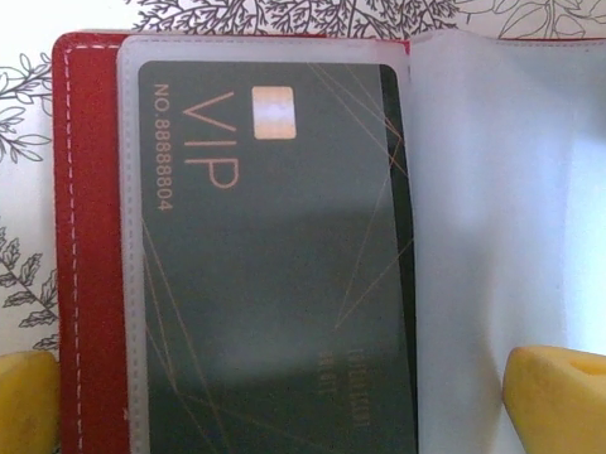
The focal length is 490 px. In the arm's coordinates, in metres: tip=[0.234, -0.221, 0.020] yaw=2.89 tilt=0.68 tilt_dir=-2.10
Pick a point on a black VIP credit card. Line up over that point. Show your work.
Black VIP credit card: pixel (277, 197)
Where the gripper would land: (297, 365)
Error right in the image ≈ -0.004 m
Error up in the image ≈ 0.032 m
Image right, in the arm's axes = (cos(yaw), sin(yaw)) = (cos(2.89), sin(2.89)) = (-0.969, 0.249)
Image up, in the arm's axes = (-sin(yaw), cos(yaw)) = (-0.249, -0.969)
Move = error right * image right + error up * image up = -0.004 * (-0.969, 0.249) + 0.032 * (-0.249, -0.969) = (-0.004, -0.032) m
New position = tip + move = (0.234, -0.221) + (-0.004, -0.032) = (0.230, -0.253) m
Length of the move = sqrt((-0.004)^2 + (-0.032)^2) = 0.032 m
Lined up already (within 0.02 m)? 0.032 >= 0.02, so no
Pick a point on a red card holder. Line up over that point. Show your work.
Red card holder: pixel (95, 428)
Where the gripper would land: (297, 365)
Error right in the image ≈ -0.037 m
Error up in the image ≈ -0.009 m
Image right, in the arm's axes = (cos(yaw), sin(yaw)) = (cos(2.89), sin(2.89)) = (-0.969, 0.249)
Image up, in the arm's axes = (-sin(yaw), cos(yaw)) = (-0.249, -0.969)
Move = error right * image right + error up * image up = -0.037 * (-0.969, 0.249) + (-0.009) * (-0.249, -0.969) = (0.038, 0.000) m
New position = tip + move = (0.234, -0.221) + (0.038, 0.000) = (0.272, -0.221) m
Length of the move = sqrt(0.038^2 + 0.000^2) = 0.038 m
Lined up already (within 0.02 m)? 0.038 >= 0.02, so no
